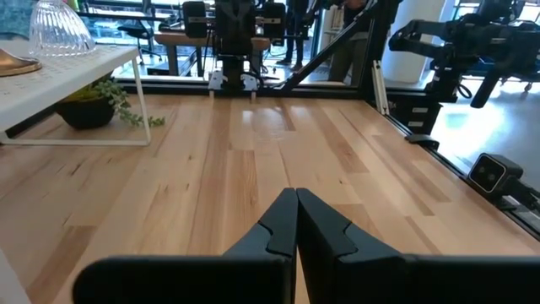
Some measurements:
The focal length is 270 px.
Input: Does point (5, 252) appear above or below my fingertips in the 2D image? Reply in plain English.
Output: Point (5, 252) appears below the fingertips in the 2D image.
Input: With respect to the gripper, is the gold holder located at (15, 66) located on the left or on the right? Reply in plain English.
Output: For alignment with the gold holder located at (15, 66), the direction of travel is left.
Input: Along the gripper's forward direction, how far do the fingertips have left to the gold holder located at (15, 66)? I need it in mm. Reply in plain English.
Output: Depth-wise, along the approach, the gold holder located at (15, 66) lies in front of the fingers by 156 mm.
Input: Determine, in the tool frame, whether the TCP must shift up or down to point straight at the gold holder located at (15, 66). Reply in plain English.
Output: To aim directly at the gold holder located at (15, 66), the end effector must shift, in its own frame, up.
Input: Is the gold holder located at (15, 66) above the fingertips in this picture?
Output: Yes.
